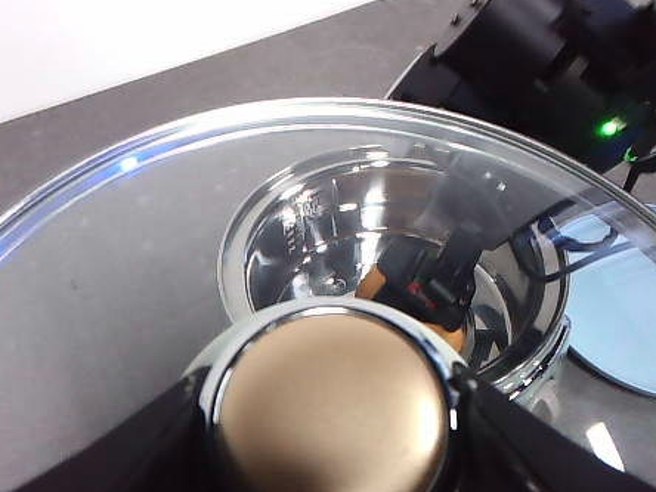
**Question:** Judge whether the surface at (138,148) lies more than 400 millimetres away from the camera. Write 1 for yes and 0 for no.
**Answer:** 0

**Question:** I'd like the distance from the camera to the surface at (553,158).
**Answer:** 193 millimetres

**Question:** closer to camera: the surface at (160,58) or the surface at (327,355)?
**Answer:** The surface at (327,355)

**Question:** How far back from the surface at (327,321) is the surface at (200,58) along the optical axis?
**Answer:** 770 millimetres

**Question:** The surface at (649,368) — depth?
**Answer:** 535 millimetres

